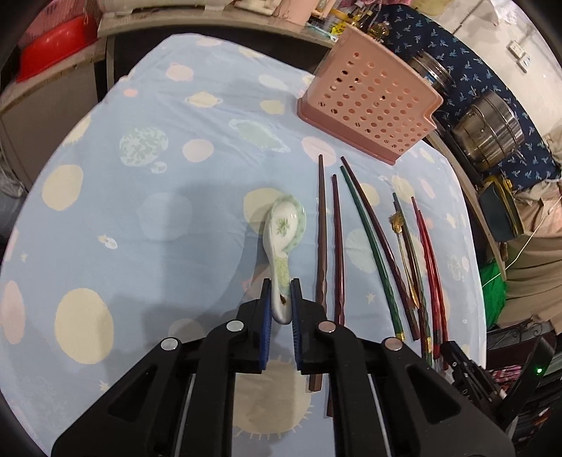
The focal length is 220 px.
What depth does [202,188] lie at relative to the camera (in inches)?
6.56

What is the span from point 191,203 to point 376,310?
188 mm

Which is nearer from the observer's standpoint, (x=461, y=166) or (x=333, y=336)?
(x=333, y=336)

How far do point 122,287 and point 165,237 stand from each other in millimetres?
49

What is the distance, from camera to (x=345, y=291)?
0.176m

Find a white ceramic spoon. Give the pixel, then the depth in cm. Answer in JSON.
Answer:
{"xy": [283, 231], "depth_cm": 16.4}

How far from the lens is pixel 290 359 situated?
0.133 metres

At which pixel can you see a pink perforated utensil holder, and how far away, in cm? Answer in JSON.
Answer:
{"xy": [369, 94], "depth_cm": 21.2}

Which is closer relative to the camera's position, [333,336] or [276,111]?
[333,336]

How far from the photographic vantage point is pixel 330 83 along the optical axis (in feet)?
0.698

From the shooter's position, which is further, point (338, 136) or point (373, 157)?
point (373, 157)

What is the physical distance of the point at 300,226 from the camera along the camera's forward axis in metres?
0.176

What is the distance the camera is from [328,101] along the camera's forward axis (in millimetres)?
235

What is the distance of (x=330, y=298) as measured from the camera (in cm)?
16.7

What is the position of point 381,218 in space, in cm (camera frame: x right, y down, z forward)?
(12.1, -1.2, 24.0)

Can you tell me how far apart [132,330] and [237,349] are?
3.52 inches

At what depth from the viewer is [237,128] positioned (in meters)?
0.211

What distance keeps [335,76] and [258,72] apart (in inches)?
5.48

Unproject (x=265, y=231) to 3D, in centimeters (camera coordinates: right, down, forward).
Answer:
(-1.1, 0.2, 15.8)
